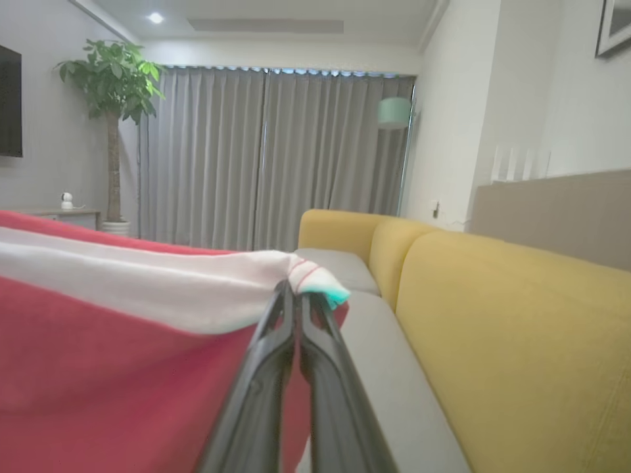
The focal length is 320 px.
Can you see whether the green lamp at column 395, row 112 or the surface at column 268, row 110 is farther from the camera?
the surface at column 268, row 110
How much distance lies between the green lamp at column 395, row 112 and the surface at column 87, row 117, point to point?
approximately 2.81 m
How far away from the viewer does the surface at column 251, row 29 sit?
approximately 3.36 m
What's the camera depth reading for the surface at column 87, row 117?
approximately 2.92 m
